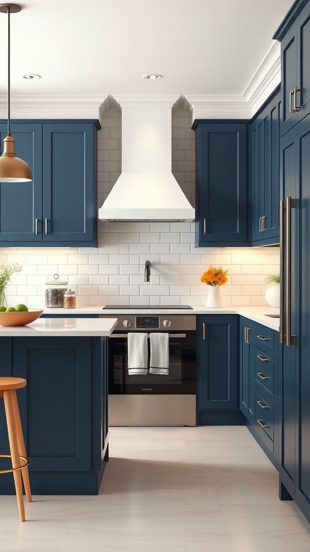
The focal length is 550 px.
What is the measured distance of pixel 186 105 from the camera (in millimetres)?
5098

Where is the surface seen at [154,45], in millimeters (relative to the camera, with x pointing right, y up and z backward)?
(-2, 1593, -3805)

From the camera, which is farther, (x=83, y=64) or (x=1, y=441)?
(x=83, y=64)

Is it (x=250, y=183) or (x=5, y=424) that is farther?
(x=250, y=183)

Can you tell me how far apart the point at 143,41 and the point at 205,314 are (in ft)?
7.08

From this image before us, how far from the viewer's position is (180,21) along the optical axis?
3436 millimetres

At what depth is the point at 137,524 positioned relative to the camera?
2.75 metres

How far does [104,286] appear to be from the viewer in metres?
5.21

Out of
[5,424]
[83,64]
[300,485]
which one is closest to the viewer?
[300,485]

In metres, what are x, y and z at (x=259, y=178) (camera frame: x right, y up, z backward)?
(0.86, 0.81, -4.54)

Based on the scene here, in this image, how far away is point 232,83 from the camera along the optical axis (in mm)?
4551

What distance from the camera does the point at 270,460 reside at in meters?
3.70

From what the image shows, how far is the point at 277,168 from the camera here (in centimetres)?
396

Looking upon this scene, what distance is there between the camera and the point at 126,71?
170 inches

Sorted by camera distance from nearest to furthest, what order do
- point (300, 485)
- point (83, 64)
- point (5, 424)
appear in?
point (300, 485) < point (5, 424) < point (83, 64)

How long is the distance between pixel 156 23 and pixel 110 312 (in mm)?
2238

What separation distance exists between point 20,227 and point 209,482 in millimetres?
2701

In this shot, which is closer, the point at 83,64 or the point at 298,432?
the point at 298,432

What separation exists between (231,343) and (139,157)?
6.01ft

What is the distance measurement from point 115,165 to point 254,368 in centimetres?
235

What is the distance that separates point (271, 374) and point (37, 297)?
2.54m

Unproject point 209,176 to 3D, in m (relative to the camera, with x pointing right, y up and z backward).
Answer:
(0.48, 0.88, -4.84)

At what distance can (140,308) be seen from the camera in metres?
4.72
